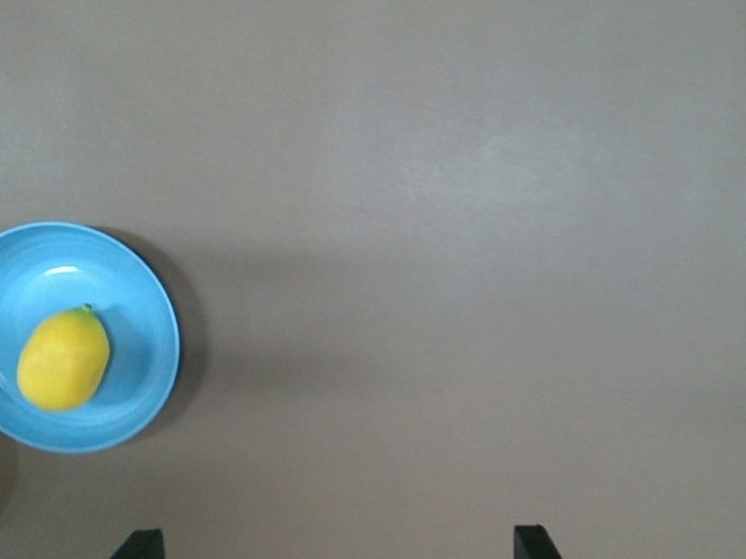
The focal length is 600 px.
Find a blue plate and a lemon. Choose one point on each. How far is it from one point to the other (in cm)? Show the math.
Blue plate: pixel (42, 270), depth: about 49.7 cm
Lemon: pixel (65, 356), depth: about 45.4 cm
Offset across the image: about 8.2 cm
Depth offset = 49.7 - 45.4 = 4.3 cm
Straight-line distance = sqrt(offset across the image^2 + depth offset^2) = sqrt(8.2^2 + 4.3^2) = 9.3 cm
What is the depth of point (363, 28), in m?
0.474
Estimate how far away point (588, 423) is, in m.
0.530
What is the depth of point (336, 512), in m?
0.544
